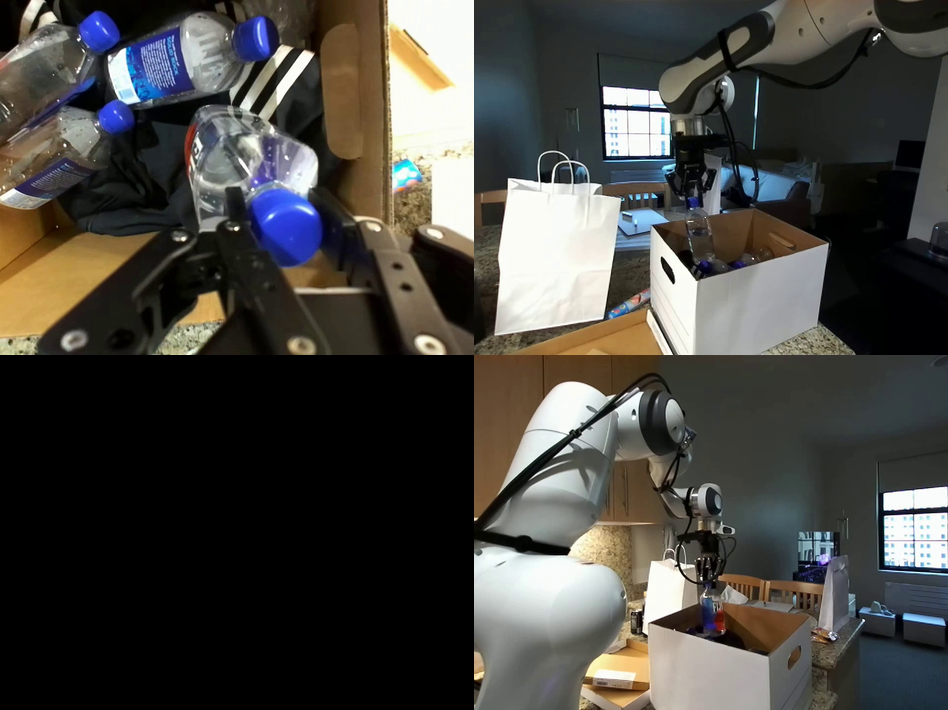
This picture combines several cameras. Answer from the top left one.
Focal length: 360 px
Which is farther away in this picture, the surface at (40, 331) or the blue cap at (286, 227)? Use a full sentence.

Of the surface at (40, 331) and the blue cap at (286, 227), the one farther from the camera is the surface at (40, 331).

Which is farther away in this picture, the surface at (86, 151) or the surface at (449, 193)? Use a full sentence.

Of the surface at (86, 151) and the surface at (449, 193), the one farther from the camera is the surface at (449, 193).

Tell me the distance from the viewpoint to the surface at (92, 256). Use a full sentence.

The depth of the surface at (92, 256) is 412 millimetres.

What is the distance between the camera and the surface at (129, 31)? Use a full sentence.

The depth of the surface at (129, 31) is 362 millimetres.

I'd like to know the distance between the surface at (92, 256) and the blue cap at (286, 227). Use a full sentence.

Taking depth into account, the surface at (92, 256) and the blue cap at (286, 227) are 334 millimetres apart.

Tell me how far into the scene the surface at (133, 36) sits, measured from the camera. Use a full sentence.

Looking through the camera, the surface at (133, 36) is about 362 millimetres away.

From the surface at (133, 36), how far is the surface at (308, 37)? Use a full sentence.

Measured in 3D, the distance from the surface at (133, 36) to the surface at (308, 37) is 181 millimetres.

